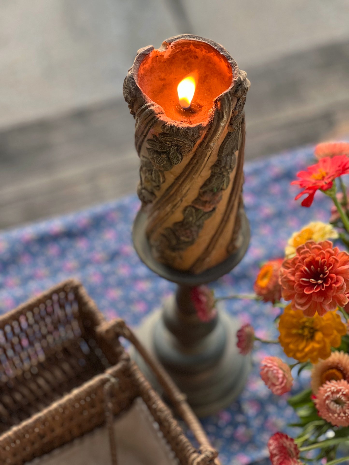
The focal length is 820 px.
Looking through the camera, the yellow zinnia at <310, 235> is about 24 in away.
